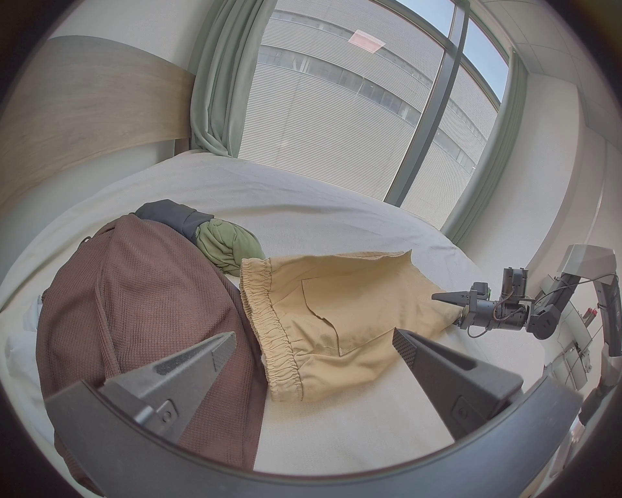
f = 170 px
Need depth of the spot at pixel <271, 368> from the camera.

5.1 inches

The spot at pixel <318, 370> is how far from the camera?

5.7 inches

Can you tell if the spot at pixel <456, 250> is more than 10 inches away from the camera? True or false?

True

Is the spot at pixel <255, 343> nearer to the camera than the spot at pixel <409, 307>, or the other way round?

The spot at pixel <255, 343>

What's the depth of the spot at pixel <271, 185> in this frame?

25.6 inches

